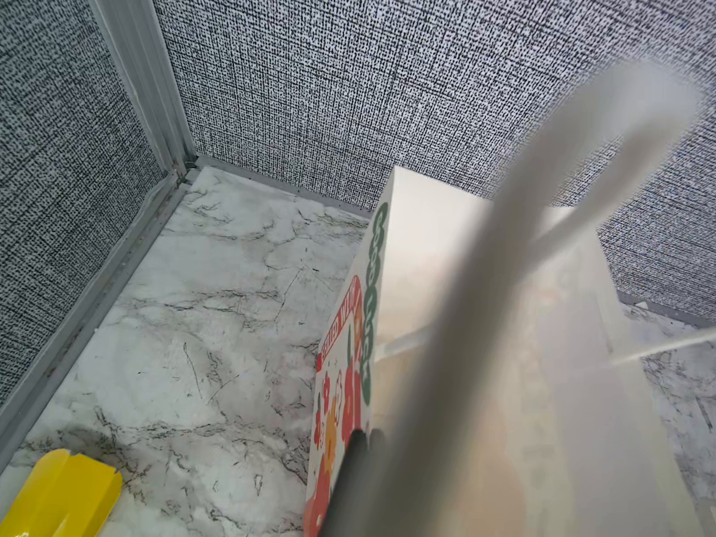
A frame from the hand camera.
> Find the distance between the spot at pixel (333, 386) and the camera. Answer in inches. Reply in plain English.
From where the picture was taken, the spot at pixel (333, 386) is about 8.2 inches away.
> How far is the spot at pixel (189, 138) from me, looking through this camera? Answer in inches. Reply in plain English.
The spot at pixel (189, 138) lies at roughly 18.1 inches from the camera.
> the depth at the spot at pixel (225, 36)? Answer in inches. Reply in plain English.
From where the picture was taken, the spot at pixel (225, 36) is about 13.8 inches away.
> Give the depth of the spot at pixel (261, 484) relative to the camera. Answer in inches. Reply in plain English.
In camera coordinates, the spot at pixel (261, 484) has a depth of 11.3 inches.
> From this vantage point, how far off is the spot at pixel (485, 141)? Answer in inches. Reply in plain English.
The estimated depth of the spot at pixel (485, 141) from the camera is 15.3 inches.
> Can you see whether the spot at pixel (675, 423) or the spot at pixel (382, 231) is farther from the camera? Reply in plain English.
Seen from the camera, of the spot at pixel (675, 423) and the spot at pixel (382, 231) the further one is the spot at pixel (675, 423).
> Distance between the spot at pixel (333, 386) and the spot at pixel (485, 141) please
Answer in inches. Reply in plain English.
The actual distance between the spot at pixel (333, 386) and the spot at pixel (485, 141) is close to 13.6 inches.
